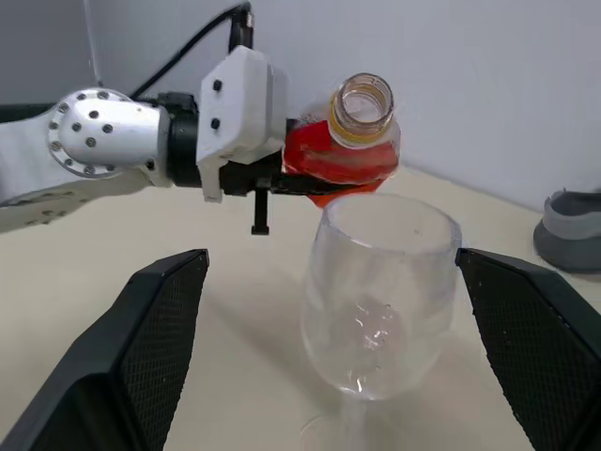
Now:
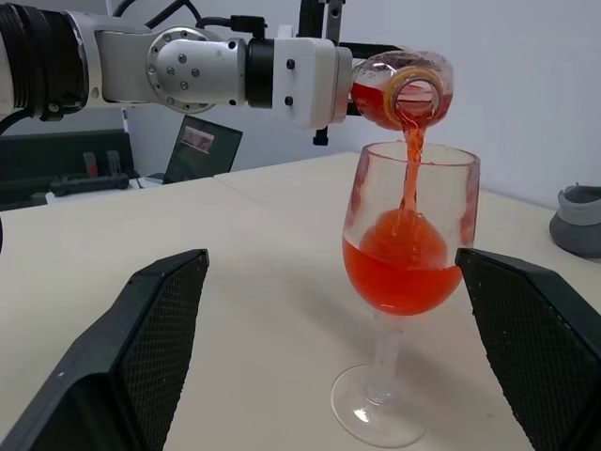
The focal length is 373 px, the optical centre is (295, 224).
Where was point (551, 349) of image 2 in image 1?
on the gripper
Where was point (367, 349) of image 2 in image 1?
[336, 396]
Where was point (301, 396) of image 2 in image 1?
out of view
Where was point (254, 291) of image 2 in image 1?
[219, 324]
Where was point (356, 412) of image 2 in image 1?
out of view
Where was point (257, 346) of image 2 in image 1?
[218, 396]
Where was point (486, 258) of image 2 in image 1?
on the gripper
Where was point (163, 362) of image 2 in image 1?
on the gripper
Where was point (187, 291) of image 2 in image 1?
on the gripper
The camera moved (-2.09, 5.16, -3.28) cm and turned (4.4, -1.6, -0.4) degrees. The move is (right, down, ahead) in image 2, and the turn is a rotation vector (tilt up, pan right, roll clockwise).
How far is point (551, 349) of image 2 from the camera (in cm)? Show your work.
Same point in image 1: it moves with the camera, so can't triangulate
Depth by eye: about 6.6 cm
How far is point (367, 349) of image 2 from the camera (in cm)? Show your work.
Same point in image 1: (336, 396)
Lens distortion: small
Corrected for the turn = (336, 396) rotated by (-4.4, 1.6, 0.4) degrees = (347, 433)
Disparity in y = 433 - 349 = 84 px
Pixels from centre = 433 - 224 = 209 px
Depth = (focal length * move down - pixels from centre * move ahead) / disparity = (373 * 5.16 - 209 * (-3.28)) / 84 = (1924.68 - (-685.52)) / 84 = 2610.2 / 84 = 31.1 cm
